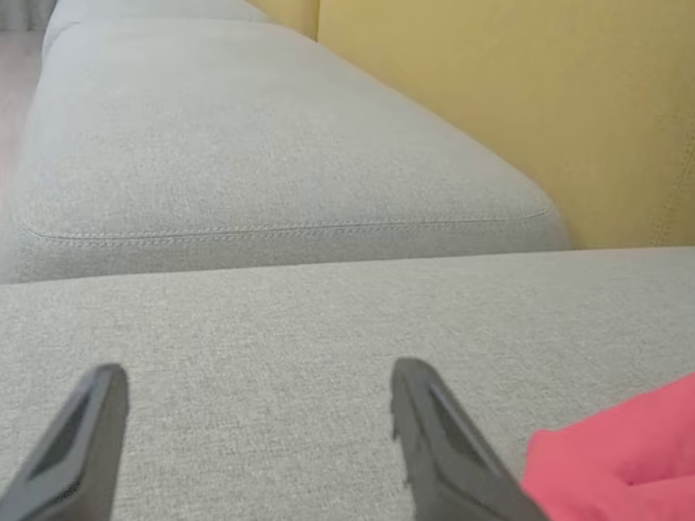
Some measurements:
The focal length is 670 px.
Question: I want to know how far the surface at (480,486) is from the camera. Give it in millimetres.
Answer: 81

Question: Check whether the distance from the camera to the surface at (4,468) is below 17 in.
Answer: yep

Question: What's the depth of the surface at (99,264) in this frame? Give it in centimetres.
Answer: 53.4

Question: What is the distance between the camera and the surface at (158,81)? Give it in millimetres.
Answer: 872

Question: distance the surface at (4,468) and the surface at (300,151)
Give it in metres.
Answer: 0.493

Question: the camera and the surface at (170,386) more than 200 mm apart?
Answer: yep

